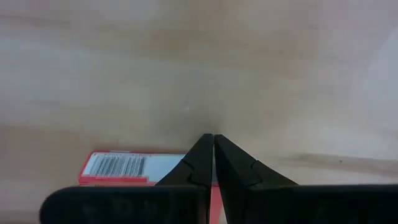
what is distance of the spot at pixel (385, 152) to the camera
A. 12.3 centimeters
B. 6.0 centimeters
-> A. 12.3 centimeters
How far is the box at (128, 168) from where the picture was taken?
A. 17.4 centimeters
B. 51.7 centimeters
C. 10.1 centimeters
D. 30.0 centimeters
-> C. 10.1 centimeters
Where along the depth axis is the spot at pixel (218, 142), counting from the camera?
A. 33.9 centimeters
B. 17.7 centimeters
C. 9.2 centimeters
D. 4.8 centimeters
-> C. 9.2 centimeters
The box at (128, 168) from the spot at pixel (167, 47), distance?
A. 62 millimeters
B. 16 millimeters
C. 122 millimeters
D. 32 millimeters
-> A. 62 millimeters
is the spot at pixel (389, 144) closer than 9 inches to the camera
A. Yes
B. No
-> A. Yes
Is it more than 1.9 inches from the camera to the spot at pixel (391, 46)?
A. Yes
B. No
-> A. Yes
